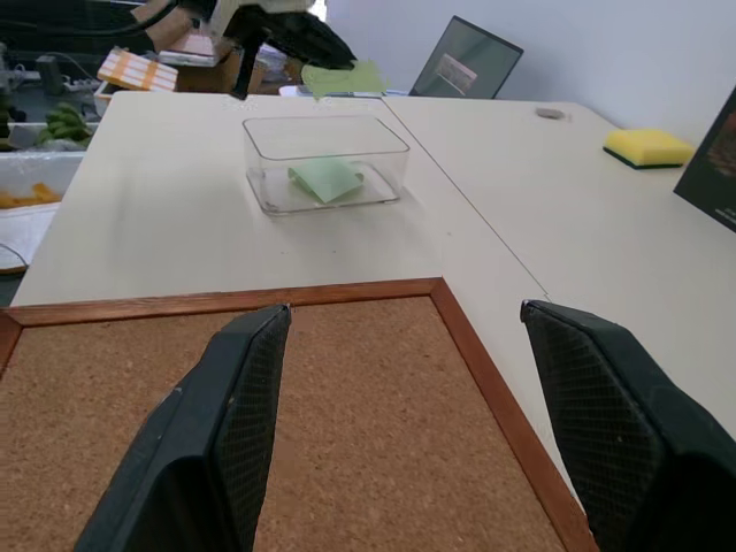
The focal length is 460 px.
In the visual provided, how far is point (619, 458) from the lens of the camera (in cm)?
6.6

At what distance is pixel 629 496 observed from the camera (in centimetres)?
6.3

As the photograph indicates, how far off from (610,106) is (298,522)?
0.863m

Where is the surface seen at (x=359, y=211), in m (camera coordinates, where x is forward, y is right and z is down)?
(0.460, -0.001, -0.066)

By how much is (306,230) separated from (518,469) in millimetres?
272

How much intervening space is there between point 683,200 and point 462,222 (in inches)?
12.89

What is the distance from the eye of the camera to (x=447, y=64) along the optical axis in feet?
3.533

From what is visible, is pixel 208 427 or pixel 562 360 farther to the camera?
pixel 562 360

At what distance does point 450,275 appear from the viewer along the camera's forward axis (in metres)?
0.387

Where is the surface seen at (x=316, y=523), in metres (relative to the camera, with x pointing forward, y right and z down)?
(0.201, -0.019, 0.111)

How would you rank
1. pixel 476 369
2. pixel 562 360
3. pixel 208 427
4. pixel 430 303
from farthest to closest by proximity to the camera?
pixel 430 303, pixel 476 369, pixel 562 360, pixel 208 427

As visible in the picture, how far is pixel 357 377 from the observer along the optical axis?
27.0cm

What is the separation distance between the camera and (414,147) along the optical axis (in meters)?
0.604

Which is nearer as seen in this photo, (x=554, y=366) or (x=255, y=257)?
(x=554, y=366)

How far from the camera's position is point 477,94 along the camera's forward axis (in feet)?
3.155

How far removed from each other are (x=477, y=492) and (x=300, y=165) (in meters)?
0.336

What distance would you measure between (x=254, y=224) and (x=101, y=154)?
0.231 metres

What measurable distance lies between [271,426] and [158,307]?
254mm

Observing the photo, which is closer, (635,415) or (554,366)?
(635,415)

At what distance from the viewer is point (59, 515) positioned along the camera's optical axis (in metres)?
0.202

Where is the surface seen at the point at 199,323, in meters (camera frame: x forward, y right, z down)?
(0.304, -0.108, 0.032)

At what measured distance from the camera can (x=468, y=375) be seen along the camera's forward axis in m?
0.281

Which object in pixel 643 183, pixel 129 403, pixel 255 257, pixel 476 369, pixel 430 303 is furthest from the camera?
pixel 643 183
